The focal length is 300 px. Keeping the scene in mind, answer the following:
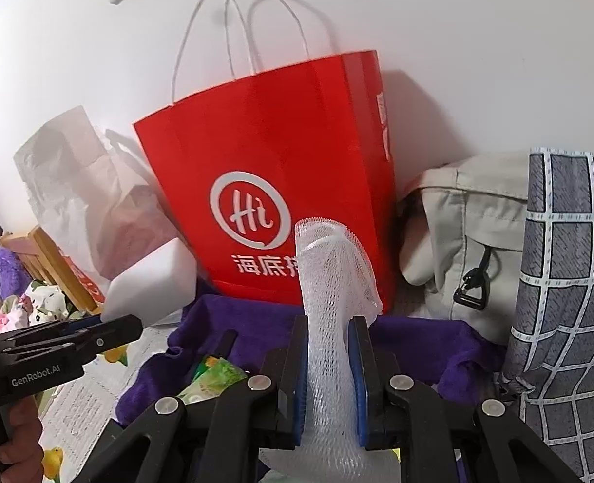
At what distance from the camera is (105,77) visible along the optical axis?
1.251 feet

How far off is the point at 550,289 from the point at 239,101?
0.863 ft

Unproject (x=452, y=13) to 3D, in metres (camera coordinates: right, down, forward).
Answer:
(0.145, -0.228, 0.203)

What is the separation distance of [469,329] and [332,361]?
0.208 metres

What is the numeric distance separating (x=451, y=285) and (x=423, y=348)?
67 millimetres

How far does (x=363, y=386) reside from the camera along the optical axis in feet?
0.240

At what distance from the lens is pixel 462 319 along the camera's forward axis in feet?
0.811

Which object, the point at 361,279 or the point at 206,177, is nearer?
the point at 361,279

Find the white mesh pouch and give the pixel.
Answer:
[333,306]

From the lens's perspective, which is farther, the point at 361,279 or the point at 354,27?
the point at 354,27

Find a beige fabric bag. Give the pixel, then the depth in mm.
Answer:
(469, 228), 221 mm

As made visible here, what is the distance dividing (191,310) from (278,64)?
0.320 meters

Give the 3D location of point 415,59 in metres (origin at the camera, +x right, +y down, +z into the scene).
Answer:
(0.115, -0.187, 0.248)

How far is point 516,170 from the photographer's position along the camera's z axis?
0.185 m

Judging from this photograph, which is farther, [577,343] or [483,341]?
[483,341]

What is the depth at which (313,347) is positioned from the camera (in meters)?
0.099

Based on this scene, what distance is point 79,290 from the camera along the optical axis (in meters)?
0.793

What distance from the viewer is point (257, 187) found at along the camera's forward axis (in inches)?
10.09

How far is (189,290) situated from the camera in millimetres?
201
